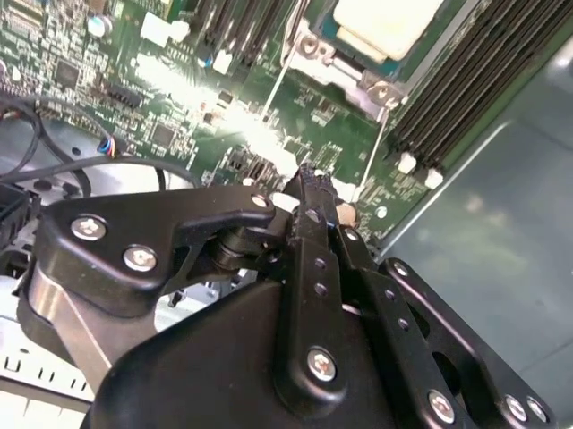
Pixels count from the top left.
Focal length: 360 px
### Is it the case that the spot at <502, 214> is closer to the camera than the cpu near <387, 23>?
No.

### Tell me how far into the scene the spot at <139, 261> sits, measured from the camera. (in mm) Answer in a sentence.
The estimated depth of the spot at <139, 261> from the camera is 69 mm.

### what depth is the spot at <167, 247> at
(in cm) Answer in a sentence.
From the viewpoint of this photo, the spot at <167, 247> is 7.7 cm away.

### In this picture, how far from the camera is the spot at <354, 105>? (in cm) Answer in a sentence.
The distance from the camera to the spot at <354, 105> is 20.1 cm.

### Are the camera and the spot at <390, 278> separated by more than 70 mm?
Yes.

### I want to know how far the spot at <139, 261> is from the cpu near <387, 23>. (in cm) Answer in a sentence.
The actual distance between the spot at <139, 261> and the cpu near <387, 23> is close to 16.3 cm.

